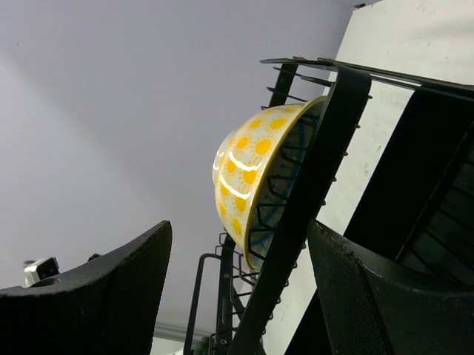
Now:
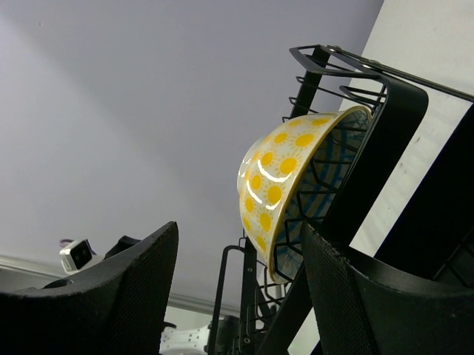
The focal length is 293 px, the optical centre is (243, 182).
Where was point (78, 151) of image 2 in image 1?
[50, 170]
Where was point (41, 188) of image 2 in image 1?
[8, 209]
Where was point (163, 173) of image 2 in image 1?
[138, 193]
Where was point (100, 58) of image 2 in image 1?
[78, 79]
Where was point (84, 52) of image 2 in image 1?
[62, 73]
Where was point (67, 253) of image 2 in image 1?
[33, 270]
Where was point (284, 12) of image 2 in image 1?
[257, 42]
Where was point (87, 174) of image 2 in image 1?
[59, 194]
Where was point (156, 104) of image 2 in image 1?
[134, 124]
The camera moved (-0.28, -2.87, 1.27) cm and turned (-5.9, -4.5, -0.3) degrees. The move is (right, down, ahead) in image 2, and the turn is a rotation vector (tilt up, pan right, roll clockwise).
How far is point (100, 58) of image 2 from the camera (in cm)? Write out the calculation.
In image 1: (78, 79)
Lens distortion: small
With the camera's turn undone = (78, 79) rotated by (5.9, 4.5, 0.3) degrees = (102, 48)
Disparity in y = 48 - 58 = -10 px
Pixels from centre = 48 - 182 = -134 px
Depth = (focal length × move down - pixels from centre × move ahead) / disparity = (293 × (-2.87) - (-134) × 1.27) / (-10) = (-840.91 - (-170.18)) / (-10) = -670.73 / (-10) = 67.1 cm
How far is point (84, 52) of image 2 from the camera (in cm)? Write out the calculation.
In image 1: (62, 73)
Lens distortion: small
With the camera's turn undone = (62, 73) rotated by (5.9, 4.5, 0.3) degrees = (86, 42)
Disparity in y = 42 - 52 = -10 px
Pixels from centre = 42 - 182 = -140 px
Depth = (focal length × move down - pixels from centre × move ahead) / disparity = (293 × (-2.87) - (-140) × 1.27) / (-10) = (-840.91 - (-177.8)) / (-10) = -663.11 / (-10) = 66.3 cm
